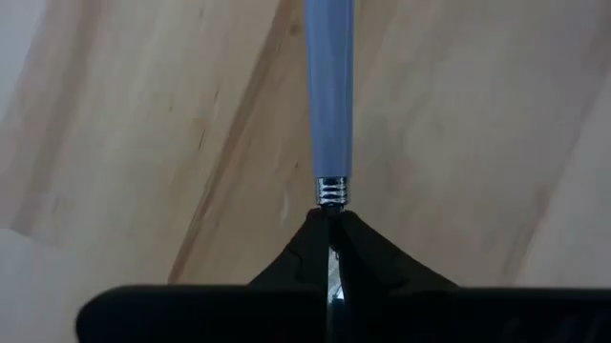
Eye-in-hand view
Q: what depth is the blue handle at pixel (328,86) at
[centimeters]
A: The scene depth at the blue handle at pixel (328,86) is 10.1 cm.
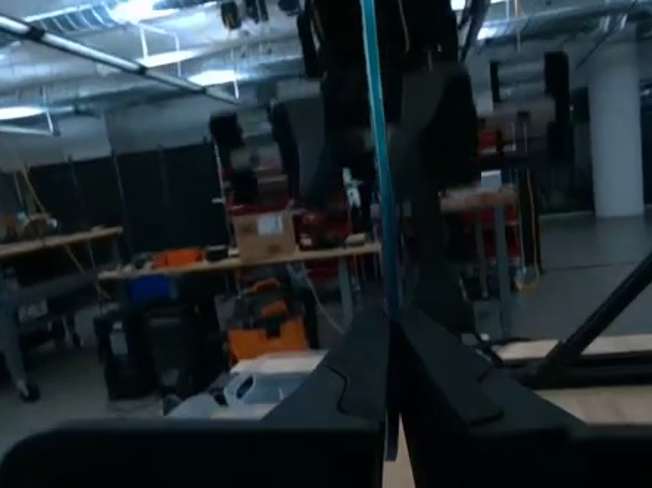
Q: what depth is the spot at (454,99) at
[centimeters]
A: The scene depth at the spot at (454,99) is 21.3 cm.
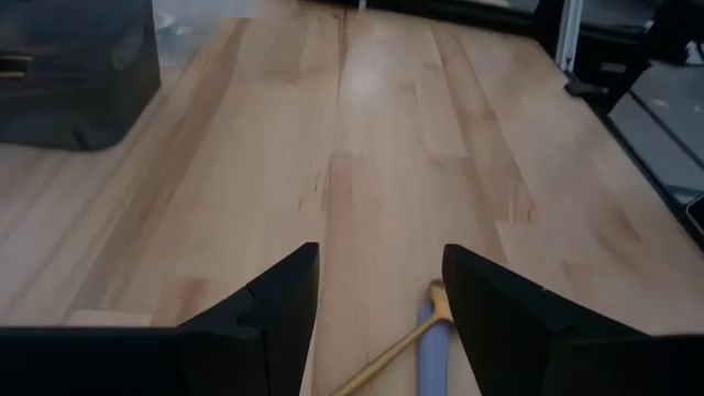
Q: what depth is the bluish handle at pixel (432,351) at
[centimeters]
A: The scene depth at the bluish handle at pixel (432,351) is 21.0 cm.
